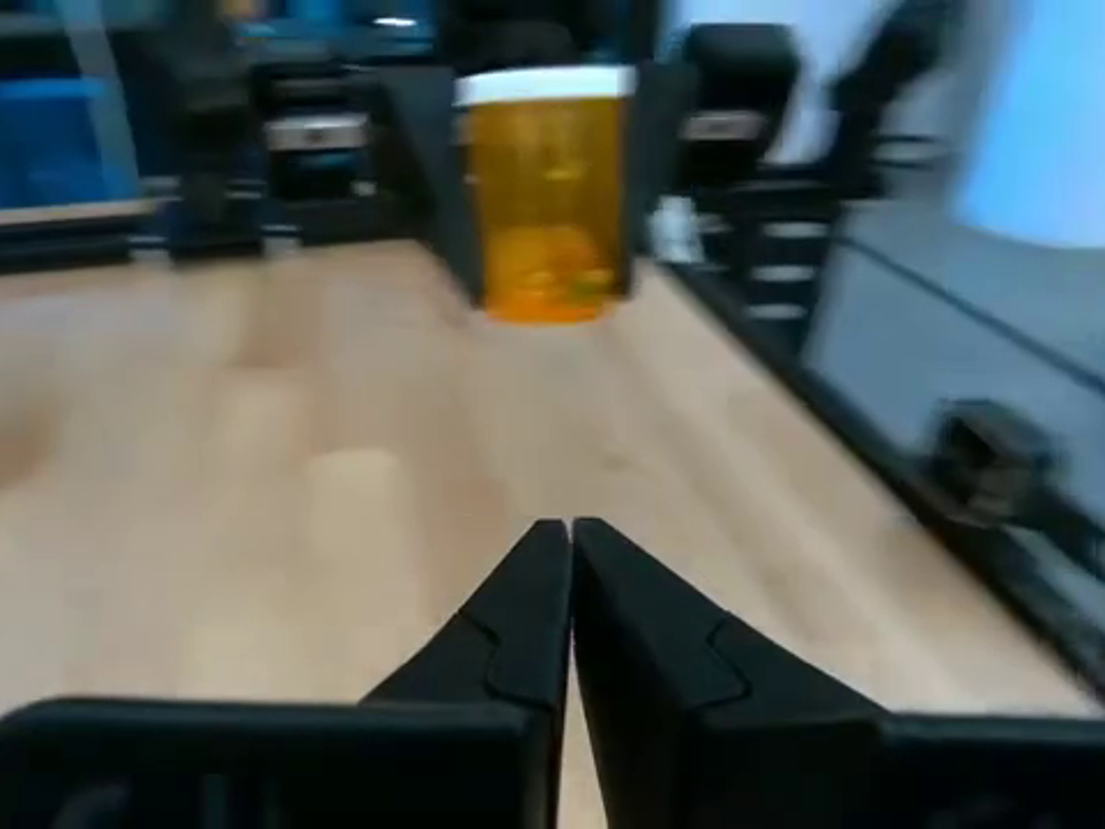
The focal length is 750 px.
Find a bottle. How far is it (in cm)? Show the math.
Position in the image: (544, 189)
Opposite edges: (545, 67), (545, 323)
Size in pixels = 323 - 67 = 256 px
Real size ≈ 6.7 cm
Depth = focal length * real size / size in pixels = 750 * 6.7 / 256 = 19.6 cm
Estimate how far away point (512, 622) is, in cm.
7.2
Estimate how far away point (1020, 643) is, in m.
0.295
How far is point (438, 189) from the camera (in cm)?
22.6
